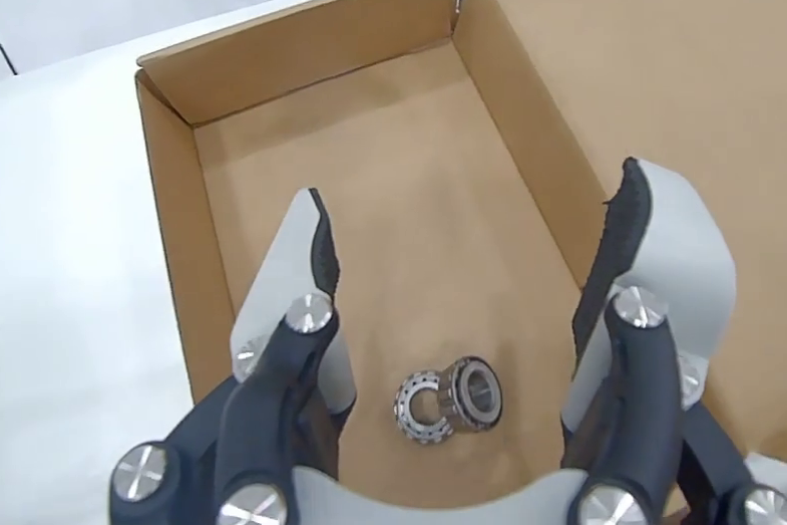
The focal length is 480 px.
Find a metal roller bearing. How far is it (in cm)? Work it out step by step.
Pixel: (467, 386)
Endpoints: (469, 356), (469, 431)
Span in the image = 431 − 356 = 75 px
Physical span ≈ 3.6 cm
Distance from the camera = focal length × physical span ÷ span in the image = 480 × 3.6 ÷ 75 = 23.0 cm
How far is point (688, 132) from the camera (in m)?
0.237
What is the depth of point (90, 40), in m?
1.098
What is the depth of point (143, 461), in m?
0.071
